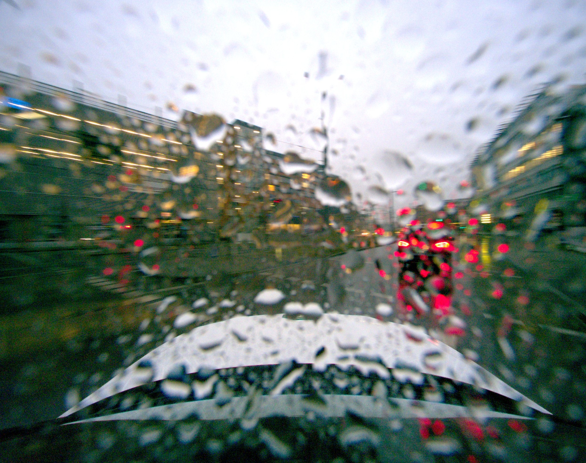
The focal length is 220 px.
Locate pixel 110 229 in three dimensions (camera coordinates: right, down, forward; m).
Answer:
(-31.06, -0.13, 36.43)

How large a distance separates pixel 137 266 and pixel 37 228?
37.6 m

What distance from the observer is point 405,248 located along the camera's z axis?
8212 mm

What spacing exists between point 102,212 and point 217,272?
40.0 metres

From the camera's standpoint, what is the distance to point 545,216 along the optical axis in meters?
39.0

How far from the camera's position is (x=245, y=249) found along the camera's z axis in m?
8.08

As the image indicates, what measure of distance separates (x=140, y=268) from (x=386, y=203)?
31.6 m

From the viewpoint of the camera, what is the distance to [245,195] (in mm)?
13829

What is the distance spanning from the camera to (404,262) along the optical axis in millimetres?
8248

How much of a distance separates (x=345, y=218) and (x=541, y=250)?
2604 inches

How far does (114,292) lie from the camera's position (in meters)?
5.60

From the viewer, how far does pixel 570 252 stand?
11.8 metres

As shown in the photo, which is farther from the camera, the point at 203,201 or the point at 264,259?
the point at 203,201

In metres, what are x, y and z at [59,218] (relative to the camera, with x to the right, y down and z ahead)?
(-35.44, -1.67, 32.70)

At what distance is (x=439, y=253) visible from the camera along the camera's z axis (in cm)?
767

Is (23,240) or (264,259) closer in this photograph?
(264,259)

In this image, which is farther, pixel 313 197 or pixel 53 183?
pixel 53 183

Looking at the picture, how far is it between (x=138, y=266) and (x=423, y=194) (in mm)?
11513

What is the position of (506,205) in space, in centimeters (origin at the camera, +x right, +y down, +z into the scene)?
(4844, -574, 5069)

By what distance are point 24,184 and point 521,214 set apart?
85.3 m

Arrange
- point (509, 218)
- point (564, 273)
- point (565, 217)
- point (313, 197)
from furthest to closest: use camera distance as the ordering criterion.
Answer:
1. point (509, 218)
2. point (565, 217)
3. point (313, 197)
4. point (564, 273)

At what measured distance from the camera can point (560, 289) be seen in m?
5.55

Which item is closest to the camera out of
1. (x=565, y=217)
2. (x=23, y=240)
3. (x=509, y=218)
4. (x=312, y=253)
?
(x=312, y=253)
